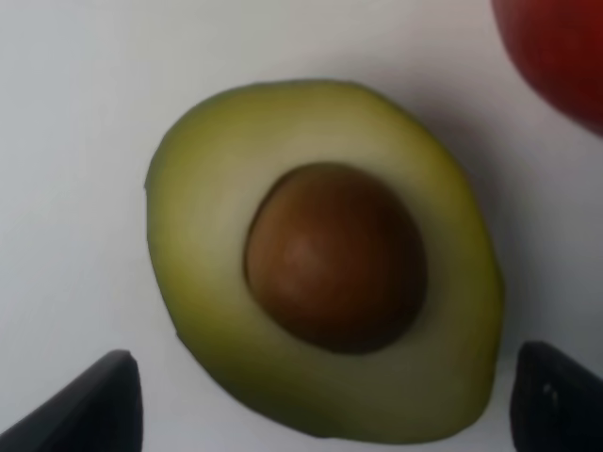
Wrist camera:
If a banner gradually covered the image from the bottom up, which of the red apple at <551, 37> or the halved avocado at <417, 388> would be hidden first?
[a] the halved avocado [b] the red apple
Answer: a
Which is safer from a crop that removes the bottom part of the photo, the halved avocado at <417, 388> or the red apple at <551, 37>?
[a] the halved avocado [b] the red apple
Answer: b
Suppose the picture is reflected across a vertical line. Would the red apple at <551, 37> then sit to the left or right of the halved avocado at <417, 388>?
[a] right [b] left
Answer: b
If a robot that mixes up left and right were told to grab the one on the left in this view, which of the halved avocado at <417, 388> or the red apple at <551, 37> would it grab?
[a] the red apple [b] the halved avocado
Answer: a
